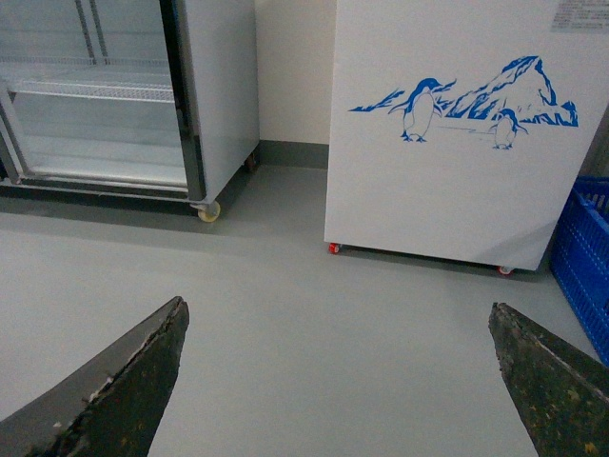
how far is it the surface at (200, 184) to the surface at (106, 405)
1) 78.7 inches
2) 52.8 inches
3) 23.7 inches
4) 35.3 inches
4
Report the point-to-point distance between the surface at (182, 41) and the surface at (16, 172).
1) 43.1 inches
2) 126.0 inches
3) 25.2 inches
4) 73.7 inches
3
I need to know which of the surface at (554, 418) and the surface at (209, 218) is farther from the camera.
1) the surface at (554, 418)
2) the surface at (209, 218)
2
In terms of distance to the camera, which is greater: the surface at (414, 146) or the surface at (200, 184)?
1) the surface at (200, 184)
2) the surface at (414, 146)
1
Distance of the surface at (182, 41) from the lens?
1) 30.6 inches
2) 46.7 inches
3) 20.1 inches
1
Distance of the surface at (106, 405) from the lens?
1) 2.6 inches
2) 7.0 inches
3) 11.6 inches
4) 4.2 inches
1
